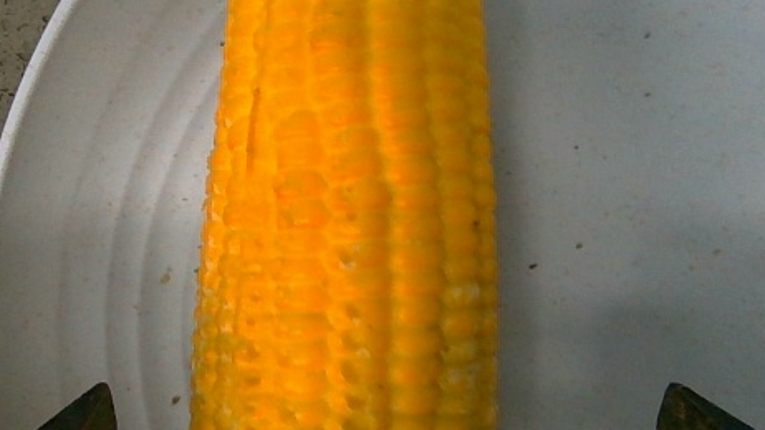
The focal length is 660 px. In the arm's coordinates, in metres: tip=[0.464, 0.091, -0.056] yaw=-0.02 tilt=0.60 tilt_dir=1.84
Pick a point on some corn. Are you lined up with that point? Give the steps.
Corn: at (353, 229)
Spot straight below the gripper: (372, 400)
Gap right in the image ~ 0.000 m
Gap up in the image ~ 0.025 m
Image right, in the arm's axes = (cos(yaw), sin(yaw)) = (cos(-0.02), sin(-0.02)) = (1.000, -0.020)
Image up, in the arm's axes = (-sin(yaw), cos(yaw)) = (0.020, 1.000)
Move = gap right * image right + gap up * image up = 0.000 * (1.000, -0.020) + 0.025 * (0.020, 1.000) = (0.001, 0.025) m
New position = tip + move = (0.464, 0.091) + (0.001, 0.025) = (0.465, 0.116) m
Distance to move = sqrt(0.001**2 + 0.025**2) = 0.025 m
Lined up (within 0.02 m)? 0.025 >= 0.02, so no
